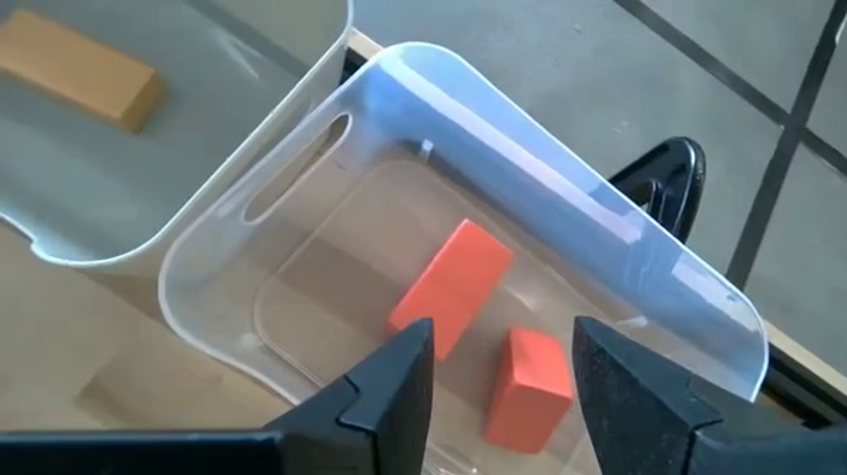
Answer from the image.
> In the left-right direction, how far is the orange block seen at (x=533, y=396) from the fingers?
Right by 2.0cm
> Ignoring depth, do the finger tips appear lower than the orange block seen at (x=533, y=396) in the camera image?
No
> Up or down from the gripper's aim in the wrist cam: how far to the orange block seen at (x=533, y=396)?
Down by 7.4cm
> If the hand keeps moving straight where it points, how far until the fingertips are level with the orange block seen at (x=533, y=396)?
7.5cm
